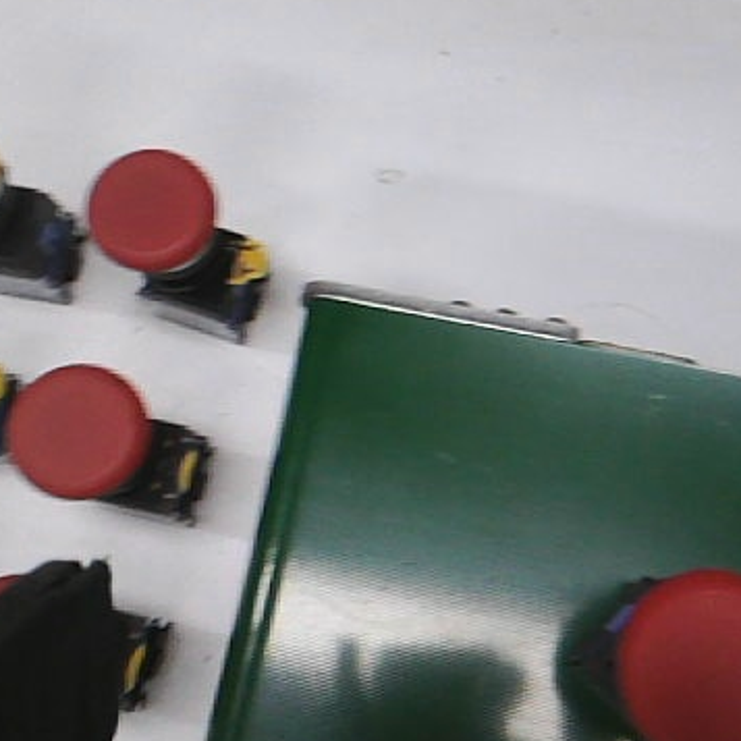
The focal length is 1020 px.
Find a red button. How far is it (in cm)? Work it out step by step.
Position in the image: (152, 200)
Edges: (90, 211), (214, 211)
Span in pixels = 214 - 90 = 124 px
True span: about 3.5 cm
Distance = focal length * true span / span in pixels = 1020 * 3.5 / 124 = 28.8 cm
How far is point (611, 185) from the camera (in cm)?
37.2
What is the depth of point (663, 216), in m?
0.368
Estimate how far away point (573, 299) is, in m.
0.360
